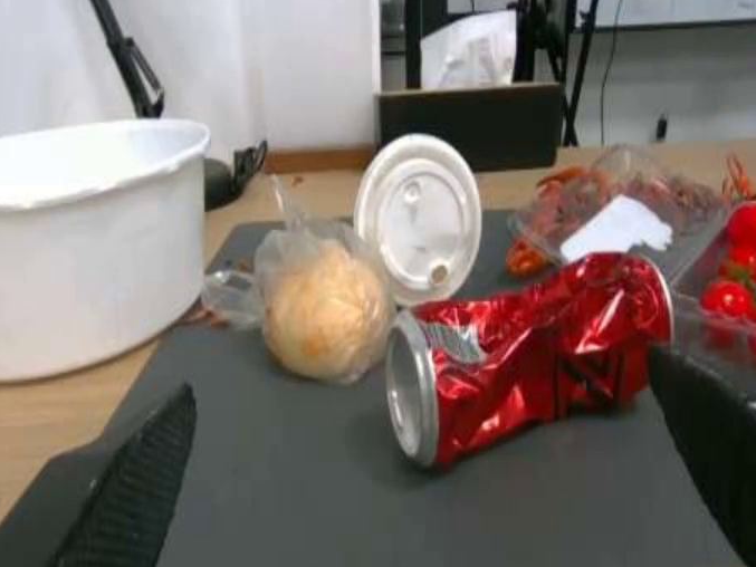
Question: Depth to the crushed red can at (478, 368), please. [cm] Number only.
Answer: 24.7

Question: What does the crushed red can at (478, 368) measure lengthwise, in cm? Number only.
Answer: 13.9

